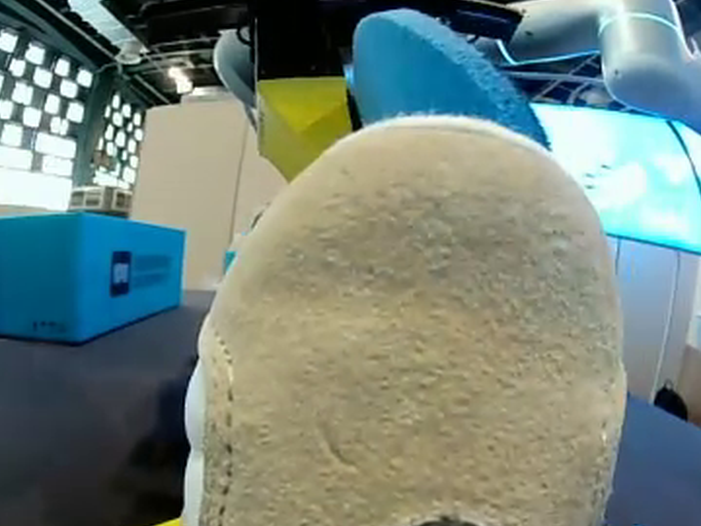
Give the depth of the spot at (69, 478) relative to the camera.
5.6 in
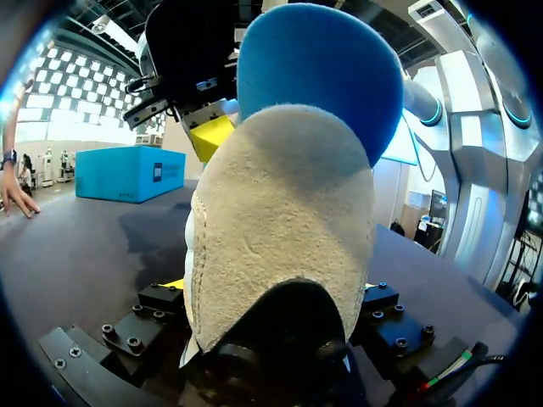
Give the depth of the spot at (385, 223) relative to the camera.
92.0 in
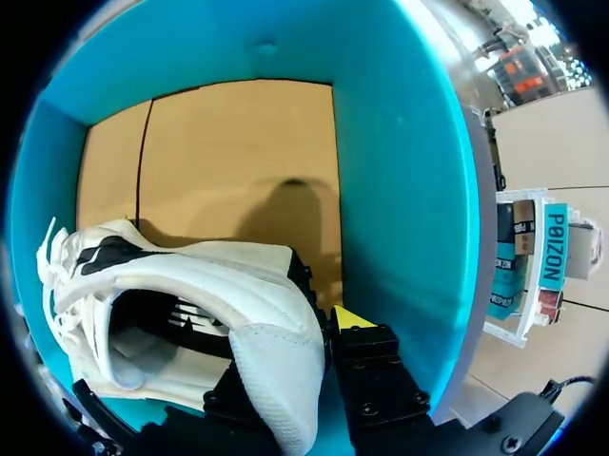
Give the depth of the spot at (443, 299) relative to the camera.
2.7 in
